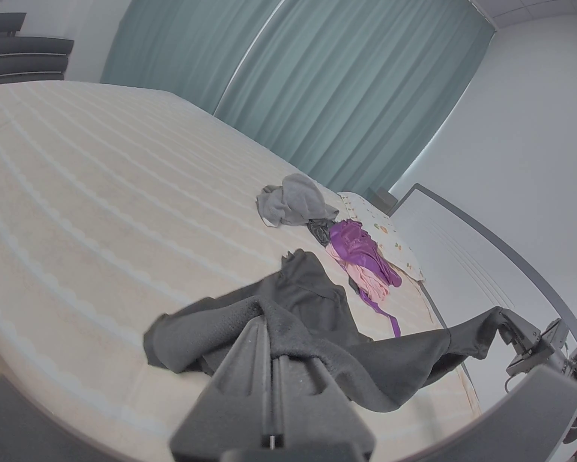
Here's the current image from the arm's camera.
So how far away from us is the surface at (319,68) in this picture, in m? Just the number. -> 1.22
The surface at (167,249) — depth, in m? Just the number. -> 0.27
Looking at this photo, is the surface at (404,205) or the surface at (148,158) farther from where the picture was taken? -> surface at (404,205)
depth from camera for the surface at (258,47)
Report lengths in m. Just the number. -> 1.15
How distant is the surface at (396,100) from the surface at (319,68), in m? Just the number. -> 0.68
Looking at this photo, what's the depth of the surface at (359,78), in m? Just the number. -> 1.24
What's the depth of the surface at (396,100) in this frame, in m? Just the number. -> 1.30
